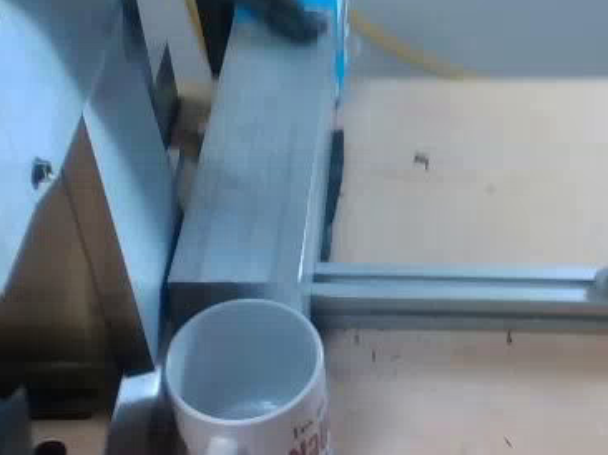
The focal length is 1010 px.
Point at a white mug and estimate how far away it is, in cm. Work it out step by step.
Pixel: (245, 362)
Opposite edges: (184, 441), (328, 417)
Size in the image = √((328 − 184)² + (441 − 417)²) = 146 px
Physical size ≈ 7.4 cm
Depth = focal length × physical size / size in the image = 1010 × 7.4 / 146 = 51.2 cm
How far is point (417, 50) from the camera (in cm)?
135.4
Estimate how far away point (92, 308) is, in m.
0.538
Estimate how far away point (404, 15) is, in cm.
132.1
